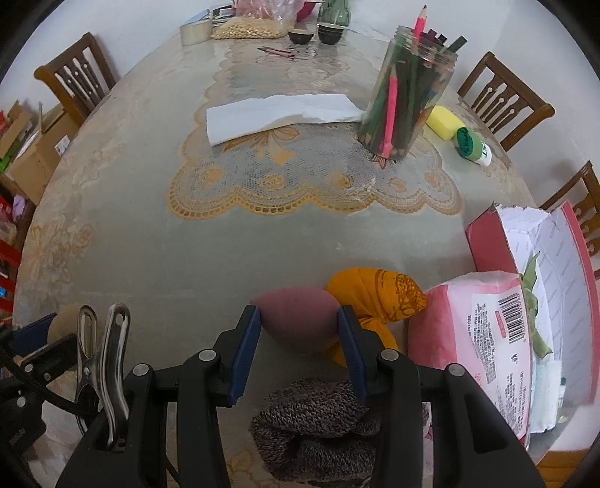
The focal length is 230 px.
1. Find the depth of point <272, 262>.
16.1cm.
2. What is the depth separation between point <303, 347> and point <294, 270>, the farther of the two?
4.0cm.
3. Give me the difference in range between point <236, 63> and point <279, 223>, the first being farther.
12.0cm.
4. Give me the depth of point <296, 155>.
20.4cm.
